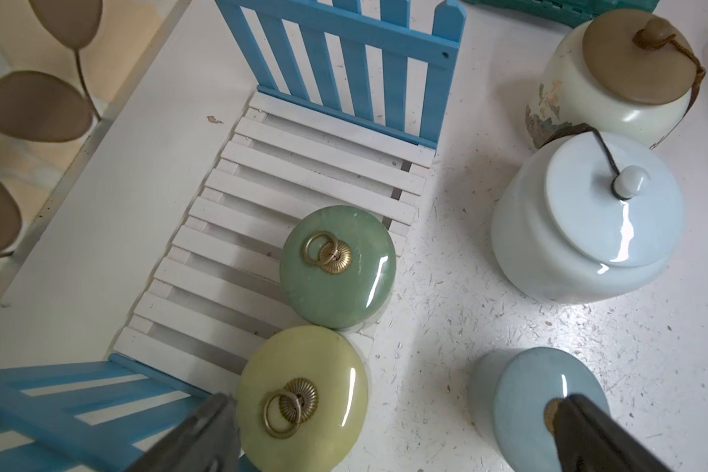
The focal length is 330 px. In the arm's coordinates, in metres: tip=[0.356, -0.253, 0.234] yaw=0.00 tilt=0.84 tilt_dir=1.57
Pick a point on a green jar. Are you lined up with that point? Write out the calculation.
Green jar: at (339, 257)
Going straight down, the gripper lands at: (401, 377)
Offset right in the picture ≈ -0.039 m
Offset up in the picture ≈ 0.071 m
Picture right, in the arm's axes = (cos(yaw), sin(yaw)) = (cos(0.00), sin(0.00)) = (1.000, 0.000)
Picture up, in the arm's axes = (-sin(yaw), cos(yaw)) = (0.000, 1.000)
Move = offset right · picture right + offset up · picture up = -0.039 · (1.000, 0.000) + 0.071 · (0.000, 1.000) = (-0.039, 0.071) m
Goal = tip + move = (0.356, -0.253) + (-0.039, 0.071) = (0.317, -0.182) m
Length of the move = √((-0.039)² + 0.071²) = 0.081 m
Lined up (within 0.02 m)? 0.081 ≥ 0.02, so no
